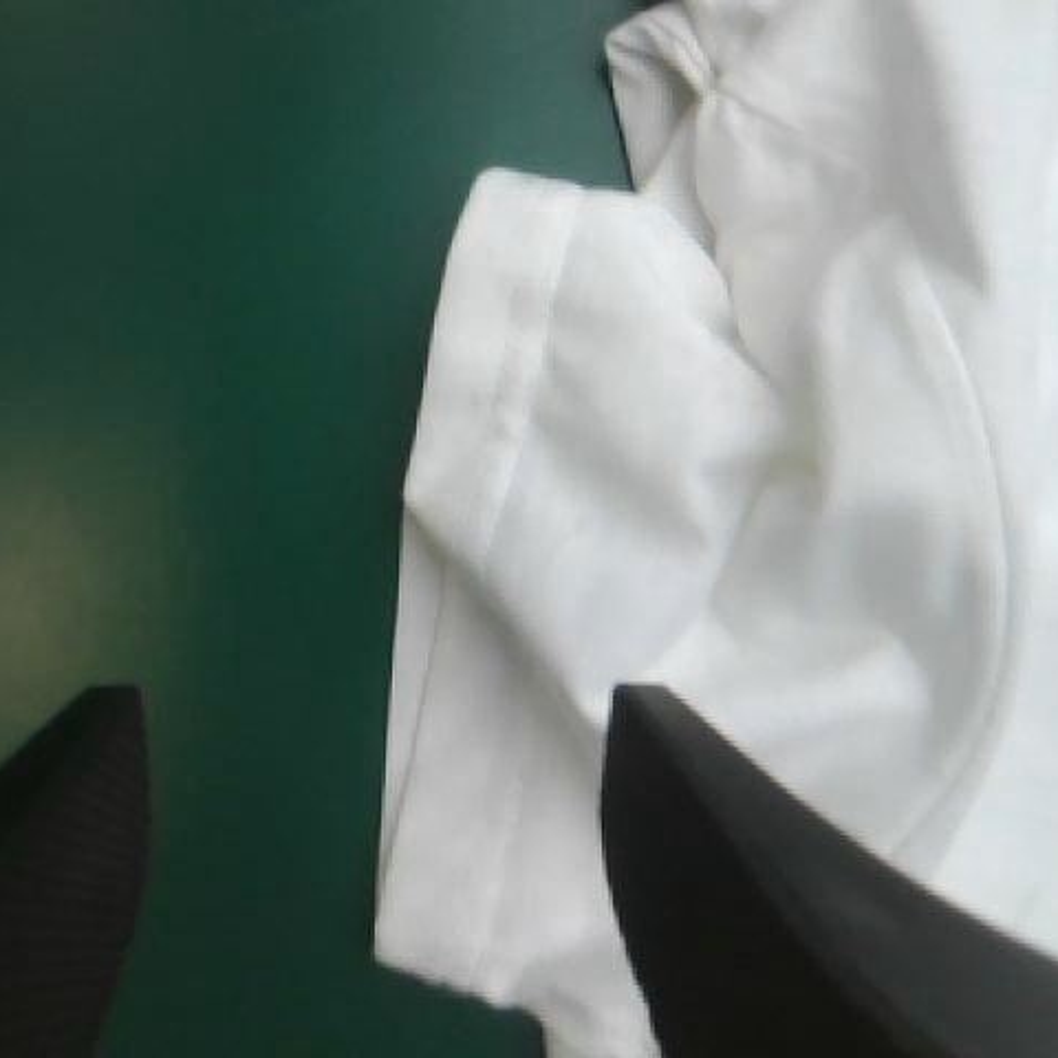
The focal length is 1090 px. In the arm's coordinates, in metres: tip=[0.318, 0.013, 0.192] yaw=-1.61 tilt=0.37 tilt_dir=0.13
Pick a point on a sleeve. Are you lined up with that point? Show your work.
Sleeve: pixel (503, 554)
Where the gripper would land: (415, 617)
Gap right in the picture ~ 0.019 m
Gap up in the picture ~ 0.014 m
Picture right, in the arm's axes = (cos(yaw), sin(yaw)) = (cos(-1.61), sin(-1.61)) = (-0.039, -0.999)
Picture up, in the arm's axes = (-sin(yaw), cos(yaw)) = (0.999, -0.039)
Move = gap right * picture right + gap up * picture up = 0.019 * (-0.039, -0.999) + 0.014 * (0.999, -0.039) = (0.013, -0.020) m
New position = tip + move = (0.318, 0.013) + (0.013, -0.020) = (0.331, -0.007) m
Length of the move = sqrt(0.013**2 + (-0.020)**2) = 0.024 m
Lined up (within 0.02 m)? 0.024 >= 0.02, so no
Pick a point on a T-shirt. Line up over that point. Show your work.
T-shirt: pixel (865, 444)
Where the gripper would land: (415, 617)
Gap right in the picture ~ 0.087 m
Gap up in the picture ~ 0.034 m
Picture right, in the arm's axes = (cos(yaw), sin(yaw)) = (cos(-1.61), sin(-1.61)) = (-0.039, -0.999)
Picture up, in the arm's axes = (-sin(yaw), cos(yaw)) = (0.999, -0.039)
Move = gap right * picture right + gap up * picture up = 0.087 * (-0.039, -0.999) + 0.034 * (0.999, -0.039) = (0.031, -0.088) m
New position = tip + move = (0.318, 0.013) + (0.031, -0.088) = (0.349, -0.075) m
Length of the move = sqrt(0.031**2 + (-0.088)**2) = 0.093 m
Lined up already (within 0.02 m)? 0.093 >= 0.02, so no
